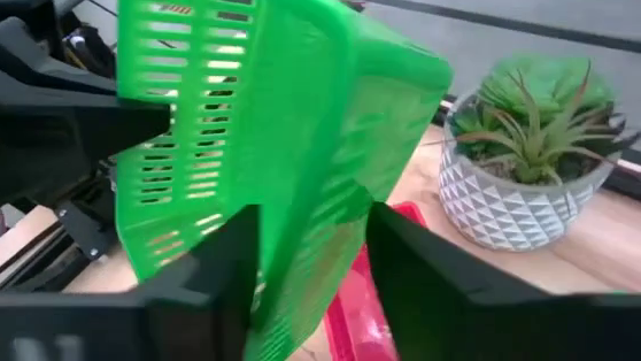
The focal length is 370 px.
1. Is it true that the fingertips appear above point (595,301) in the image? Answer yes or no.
yes
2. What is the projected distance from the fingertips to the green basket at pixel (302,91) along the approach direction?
0.061 m
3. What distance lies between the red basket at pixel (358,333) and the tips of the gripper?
0.312 m
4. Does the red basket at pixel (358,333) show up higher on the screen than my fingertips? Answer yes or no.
no
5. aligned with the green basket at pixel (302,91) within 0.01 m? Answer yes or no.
no
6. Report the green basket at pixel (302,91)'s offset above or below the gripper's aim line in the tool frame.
up by 0.026 m
